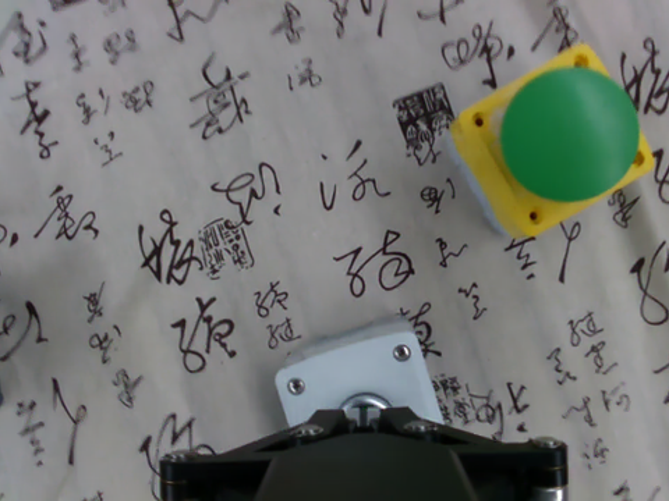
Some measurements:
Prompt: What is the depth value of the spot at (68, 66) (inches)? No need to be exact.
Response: 15 inches.

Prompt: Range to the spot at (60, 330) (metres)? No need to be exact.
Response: 0.37 metres.

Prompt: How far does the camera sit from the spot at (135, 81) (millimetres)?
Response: 366 millimetres.

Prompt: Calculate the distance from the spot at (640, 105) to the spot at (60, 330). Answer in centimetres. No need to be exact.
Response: 35 centimetres.

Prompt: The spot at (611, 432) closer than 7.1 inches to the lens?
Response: No.

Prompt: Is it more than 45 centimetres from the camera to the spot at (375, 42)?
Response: No.

